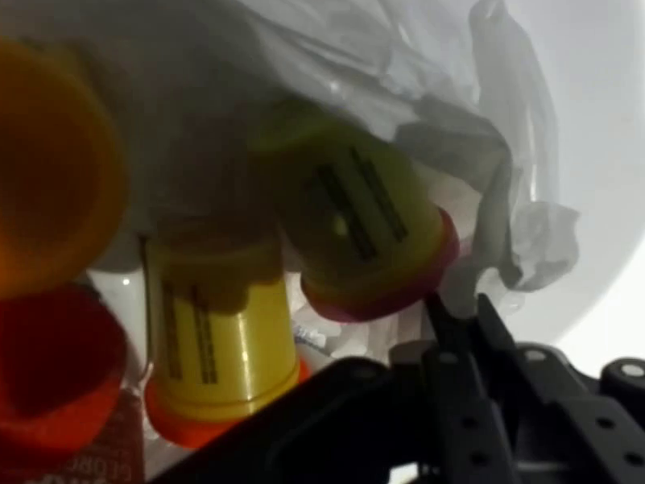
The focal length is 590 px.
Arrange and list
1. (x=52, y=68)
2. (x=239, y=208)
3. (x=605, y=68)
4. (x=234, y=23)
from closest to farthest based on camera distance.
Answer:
(x=52, y=68) < (x=234, y=23) < (x=239, y=208) < (x=605, y=68)

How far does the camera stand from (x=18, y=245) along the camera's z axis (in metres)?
0.120

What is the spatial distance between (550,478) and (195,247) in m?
0.107

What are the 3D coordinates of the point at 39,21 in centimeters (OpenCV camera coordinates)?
(-6.9, -5.4, 14.9)

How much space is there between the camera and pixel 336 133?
15.0 centimetres

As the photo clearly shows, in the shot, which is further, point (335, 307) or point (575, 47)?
point (575, 47)

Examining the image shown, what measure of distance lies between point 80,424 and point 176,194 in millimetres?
70

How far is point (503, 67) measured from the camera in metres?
0.185

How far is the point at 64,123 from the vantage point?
0.373 feet

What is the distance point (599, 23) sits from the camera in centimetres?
19.1

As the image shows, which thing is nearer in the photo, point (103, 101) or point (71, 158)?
point (71, 158)

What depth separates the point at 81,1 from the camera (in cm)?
15.0

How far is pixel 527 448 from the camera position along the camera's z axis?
0.383 feet

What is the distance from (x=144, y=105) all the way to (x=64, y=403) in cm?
8.0

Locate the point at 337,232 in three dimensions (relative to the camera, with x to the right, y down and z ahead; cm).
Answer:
(0.4, -0.2, 15.1)

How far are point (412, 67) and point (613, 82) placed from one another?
0.084 m

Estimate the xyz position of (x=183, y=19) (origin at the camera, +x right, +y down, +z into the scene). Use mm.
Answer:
(-36, -57, 155)

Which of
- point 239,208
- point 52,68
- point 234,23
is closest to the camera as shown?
point 52,68

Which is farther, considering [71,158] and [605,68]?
[605,68]

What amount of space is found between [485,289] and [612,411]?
70 mm

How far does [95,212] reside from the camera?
0.400 feet

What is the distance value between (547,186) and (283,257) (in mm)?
104

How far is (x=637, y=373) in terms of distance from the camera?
11.5cm
